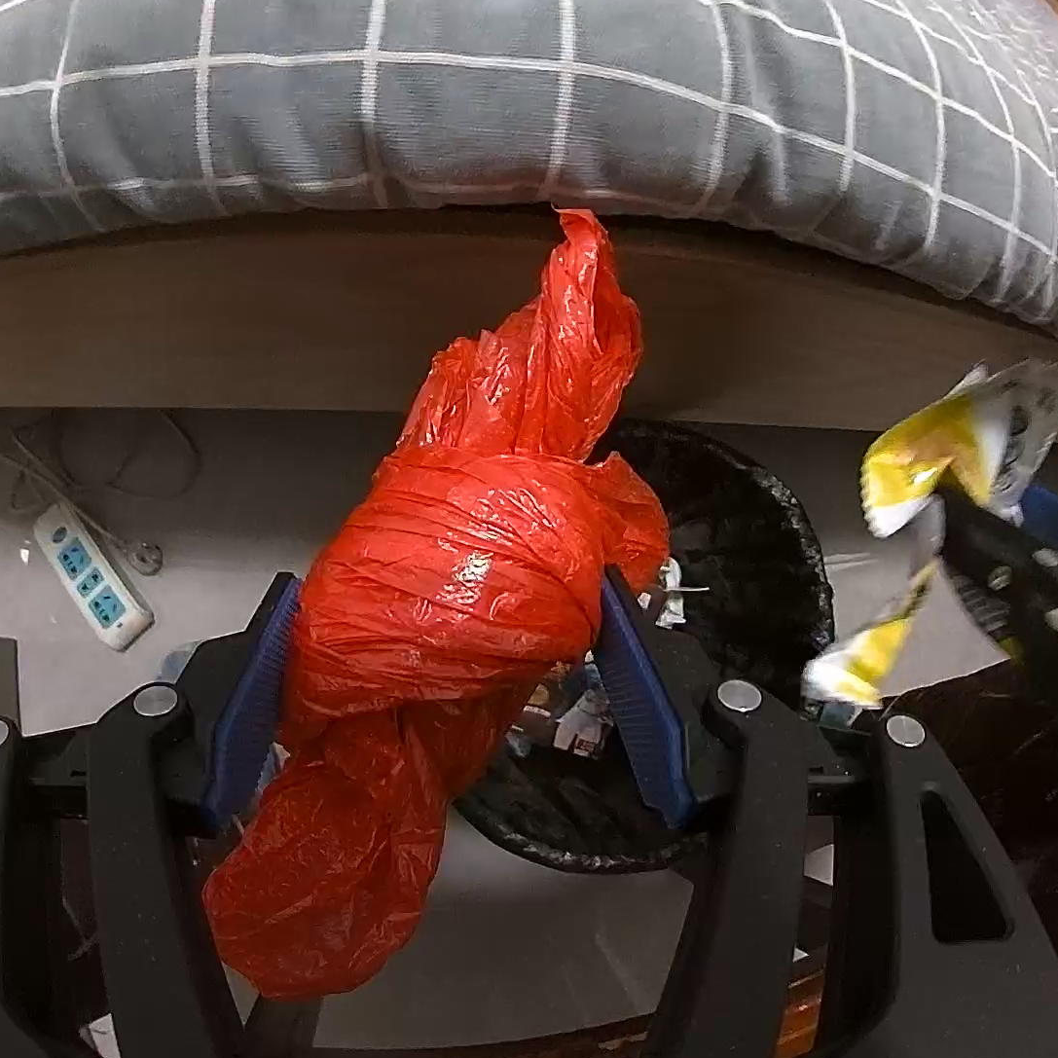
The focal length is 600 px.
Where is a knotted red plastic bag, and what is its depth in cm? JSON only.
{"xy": [451, 611], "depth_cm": 9.1}
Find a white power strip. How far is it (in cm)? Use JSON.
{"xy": [95, 582], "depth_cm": 52.0}
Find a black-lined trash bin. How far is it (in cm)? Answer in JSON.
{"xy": [752, 514], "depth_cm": 36.1}
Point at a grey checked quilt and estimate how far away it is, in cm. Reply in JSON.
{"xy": [451, 27], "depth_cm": 12.4}
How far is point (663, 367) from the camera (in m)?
0.294
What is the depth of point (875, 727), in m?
0.060
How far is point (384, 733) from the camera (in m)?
0.093
